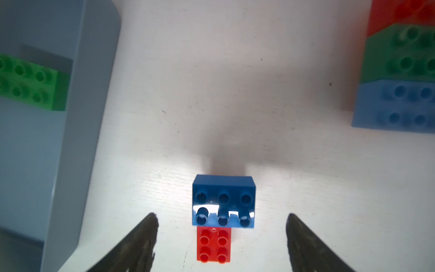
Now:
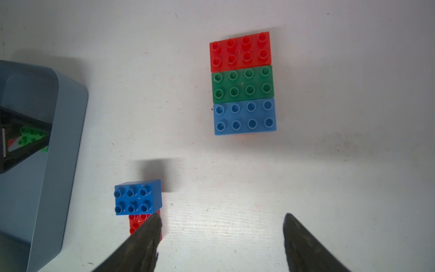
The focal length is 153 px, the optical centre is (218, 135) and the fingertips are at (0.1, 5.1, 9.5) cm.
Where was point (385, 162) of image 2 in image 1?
out of view
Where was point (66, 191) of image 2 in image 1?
[85, 172]
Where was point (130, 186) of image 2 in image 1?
[226, 188]
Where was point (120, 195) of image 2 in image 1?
[206, 199]
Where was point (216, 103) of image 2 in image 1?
[395, 79]
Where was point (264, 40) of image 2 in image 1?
out of view
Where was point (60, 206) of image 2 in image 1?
[78, 194]
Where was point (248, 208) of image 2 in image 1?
[349, 218]
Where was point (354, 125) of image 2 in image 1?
out of view
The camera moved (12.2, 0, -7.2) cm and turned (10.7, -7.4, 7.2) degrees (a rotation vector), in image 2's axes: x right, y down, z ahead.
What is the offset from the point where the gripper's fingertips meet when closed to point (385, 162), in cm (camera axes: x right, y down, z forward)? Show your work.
Same point in image 1: out of view, so can't triangulate
Depth ≈ 16.9 cm
Right of the camera ≈ 18.6 cm
Down from the camera ≈ 2.9 cm
From the fingertips = (right, down, depth) - fingertips = (18.6, 2.9, 16.9) - (0.1, 5.1, 9.5) = (18.5, -2.2, 7.4) cm
Between the fingers? no
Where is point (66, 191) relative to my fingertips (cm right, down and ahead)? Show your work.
Same point in image 1: (85, 172)
Lens distortion: small
Without the rotation = (85, 172) rotated by (-10.7, 7.4, -7.2) degrees = (116, 214)
Disparity in x = 116 - 66 = 50 px
Pixels from centre = 116 - 218 = -102 px
Depth = (focal length · move right - pixels from centre · move ahead) / disparity = (153 · 12.2 - (-102) · (-7.2)) / 50 = (1866.6 - 734.4) / 50 = 1132.2 / 50 = 22.6 cm
Right of the camera ≈ -22.7 cm
Down from the camera ≈ 7.8 cm
From the fingertips = (right, down, depth) - fingertips = (-22.7, 7.8, 22.6) - (0.1, 5.1, 9.5) = (-22.8, 2.7, 13.1) cm
Between the fingers? no
